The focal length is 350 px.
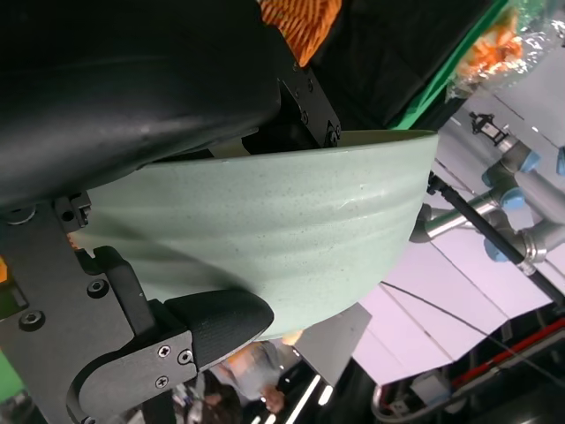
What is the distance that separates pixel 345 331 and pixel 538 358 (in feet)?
11.38

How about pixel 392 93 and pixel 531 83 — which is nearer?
pixel 392 93

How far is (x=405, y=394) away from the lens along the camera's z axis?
4781 mm

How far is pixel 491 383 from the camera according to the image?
391.2 cm

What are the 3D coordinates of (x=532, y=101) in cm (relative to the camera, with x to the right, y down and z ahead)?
(101.1, -46.4, 141.6)

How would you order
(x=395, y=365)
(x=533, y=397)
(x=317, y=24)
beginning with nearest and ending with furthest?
(x=317, y=24)
(x=395, y=365)
(x=533, y=397)

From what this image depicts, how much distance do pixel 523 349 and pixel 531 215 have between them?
3243 millimetres

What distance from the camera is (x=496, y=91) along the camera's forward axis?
2.442ft

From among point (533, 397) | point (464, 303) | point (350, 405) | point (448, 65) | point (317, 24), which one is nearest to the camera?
point (317, 24)

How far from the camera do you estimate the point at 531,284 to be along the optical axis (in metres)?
1.70

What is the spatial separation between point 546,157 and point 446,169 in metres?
0.40

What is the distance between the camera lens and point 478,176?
150.3 centimetres

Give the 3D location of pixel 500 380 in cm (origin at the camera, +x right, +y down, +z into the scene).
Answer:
(238.8, 188.5, 386.0)

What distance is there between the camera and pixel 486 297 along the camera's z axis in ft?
5.98

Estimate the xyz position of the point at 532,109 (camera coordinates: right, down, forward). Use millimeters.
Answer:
(1020, -435, 1428)

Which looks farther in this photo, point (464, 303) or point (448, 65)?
point (464, 303)

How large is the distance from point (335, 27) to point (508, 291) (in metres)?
1.66

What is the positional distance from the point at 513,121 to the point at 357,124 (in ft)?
3.55

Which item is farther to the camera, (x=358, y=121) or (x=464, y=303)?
(x=464, y=303)

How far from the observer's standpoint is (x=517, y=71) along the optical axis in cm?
69.5

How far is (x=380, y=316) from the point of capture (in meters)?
2.17

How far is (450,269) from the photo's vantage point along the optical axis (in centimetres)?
188.0

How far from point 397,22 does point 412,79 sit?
0.12 meters
